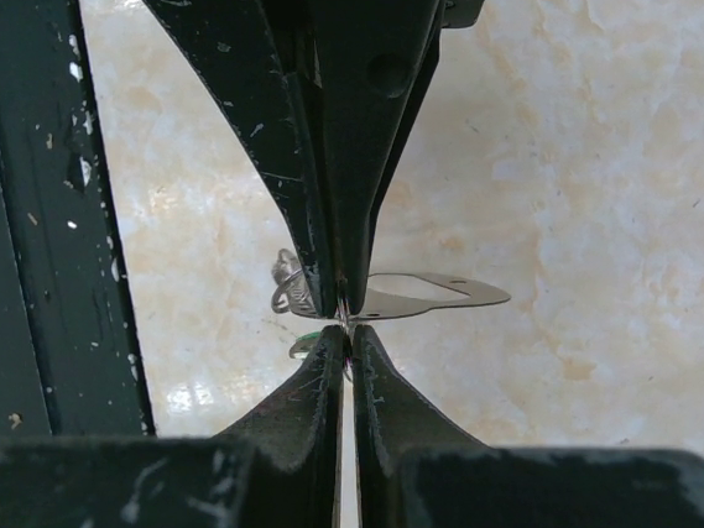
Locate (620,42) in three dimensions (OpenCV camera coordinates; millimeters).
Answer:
(162, -133, 315)

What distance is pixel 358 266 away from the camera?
13.4 cm

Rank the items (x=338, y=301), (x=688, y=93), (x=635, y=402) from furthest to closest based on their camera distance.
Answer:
(x=635, y=402)
(x=688, y=93)
(x=338, y=301)

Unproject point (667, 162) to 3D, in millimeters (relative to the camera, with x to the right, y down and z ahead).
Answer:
(194, -62, 321)

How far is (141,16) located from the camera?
0.330 m

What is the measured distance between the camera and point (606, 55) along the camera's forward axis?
0.316 meters

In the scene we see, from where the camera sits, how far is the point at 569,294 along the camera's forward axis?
0.332m

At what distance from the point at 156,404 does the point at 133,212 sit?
0.416 ft

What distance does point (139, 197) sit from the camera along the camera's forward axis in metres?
0.341

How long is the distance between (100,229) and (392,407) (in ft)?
1.011

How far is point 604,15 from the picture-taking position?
12.37 inches

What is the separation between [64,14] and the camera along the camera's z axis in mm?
331

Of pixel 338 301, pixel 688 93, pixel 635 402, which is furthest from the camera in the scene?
pixel 635 402

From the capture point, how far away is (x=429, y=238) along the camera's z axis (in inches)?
13.14

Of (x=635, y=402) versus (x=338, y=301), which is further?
(x=635, y=402)

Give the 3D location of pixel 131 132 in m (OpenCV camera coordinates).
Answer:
(-0.138, -0.082, 0.337)

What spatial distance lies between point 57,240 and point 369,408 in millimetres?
322

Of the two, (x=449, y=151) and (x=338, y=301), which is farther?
(x=449, y=151)

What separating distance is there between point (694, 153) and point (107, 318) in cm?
38.3

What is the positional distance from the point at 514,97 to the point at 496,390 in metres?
0.184

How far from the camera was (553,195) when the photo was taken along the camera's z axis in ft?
1.072

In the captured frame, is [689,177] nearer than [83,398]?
Yes

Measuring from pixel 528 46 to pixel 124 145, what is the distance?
0.257 meters
